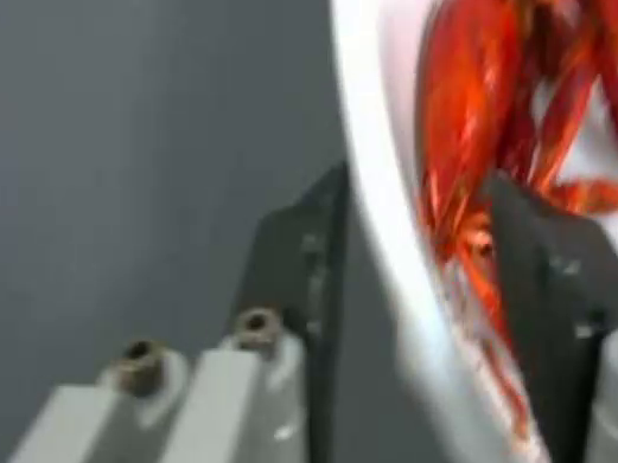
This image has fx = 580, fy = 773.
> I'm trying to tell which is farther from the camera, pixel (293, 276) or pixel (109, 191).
pixel (109, 191)
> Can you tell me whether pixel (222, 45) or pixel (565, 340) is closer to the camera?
pixel (565, 340)
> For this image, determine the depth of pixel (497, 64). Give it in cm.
16.1 centimetres
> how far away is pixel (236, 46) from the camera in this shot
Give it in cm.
21.6 centimetres
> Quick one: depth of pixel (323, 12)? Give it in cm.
22.3 centimetres
